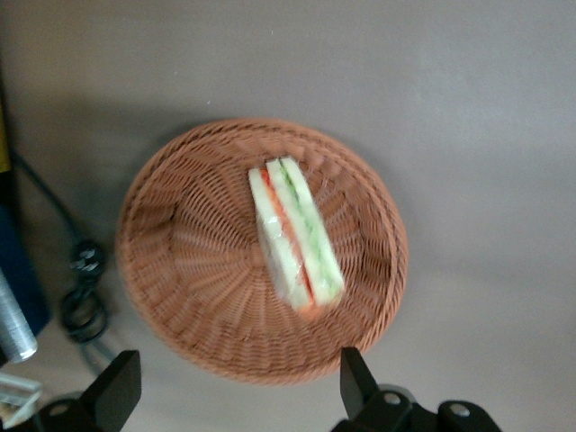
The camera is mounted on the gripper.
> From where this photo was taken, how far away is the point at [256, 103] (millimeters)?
354 mm
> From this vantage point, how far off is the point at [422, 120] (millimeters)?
345 mm
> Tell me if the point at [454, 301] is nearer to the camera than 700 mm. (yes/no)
yes
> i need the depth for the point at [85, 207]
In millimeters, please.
407 mm
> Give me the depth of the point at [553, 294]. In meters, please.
0.394 m
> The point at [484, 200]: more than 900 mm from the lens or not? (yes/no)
no
